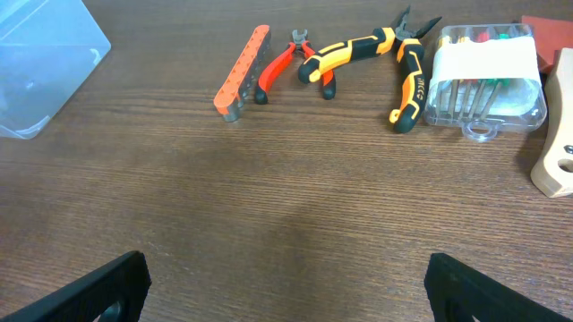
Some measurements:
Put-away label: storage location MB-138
How far does the camera sit from the matt wood-grain table at (269, 205)? Reply in plain English.
=> The distance between the lens and the matt wood-grain table at (269, 205) is 219 mm.
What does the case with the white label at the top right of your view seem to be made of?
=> Clear plastic
Guess how far the spot at (420, 284) is from the lens. Reply in plain English.
=> Along the camera's viewing axis, the spot at (420, 284) is 172 mm out.
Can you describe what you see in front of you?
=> Two pairs of pliers, a red-orange bar-shaped object, a clear case holding slim tools and part of a pale blue container are set around the far edges of a brown wood-grain table, with two dark gripper fingers in the foreground.
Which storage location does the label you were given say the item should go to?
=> The label says it should go to MB-138.
how far is the matt wood-grain table at (269, 205) from the spot at (91, 231) in real life
Reply in plain English.
=> The distance from the spot at (91, 231) to the matt wood-grain table at (269, 205) is 150 mm.
Along the viewing direction, how far away is the spot at (382, 236)? Reply in plain English.
=> The spot at (382, 236) is at a depth of 191 mm.
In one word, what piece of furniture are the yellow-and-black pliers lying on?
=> Table
